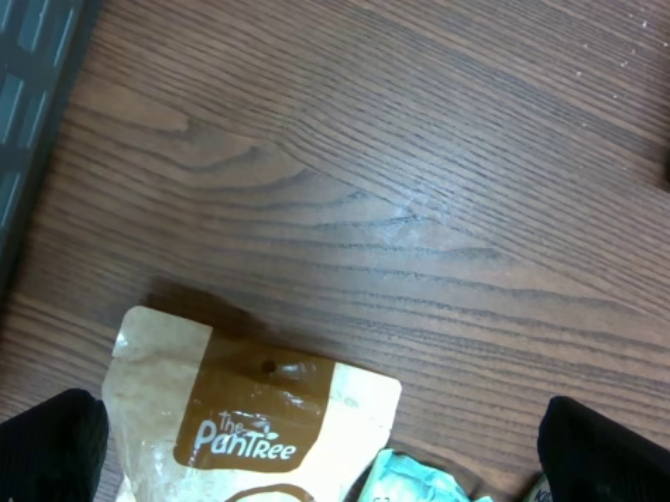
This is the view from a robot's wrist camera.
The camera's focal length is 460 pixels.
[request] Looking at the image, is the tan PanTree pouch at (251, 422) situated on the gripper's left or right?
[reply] Left.
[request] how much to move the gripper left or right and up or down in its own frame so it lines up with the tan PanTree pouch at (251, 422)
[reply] 1.3 in to the left; 4.0 in down.
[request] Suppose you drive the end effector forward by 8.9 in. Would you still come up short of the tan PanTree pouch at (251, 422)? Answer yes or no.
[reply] No.
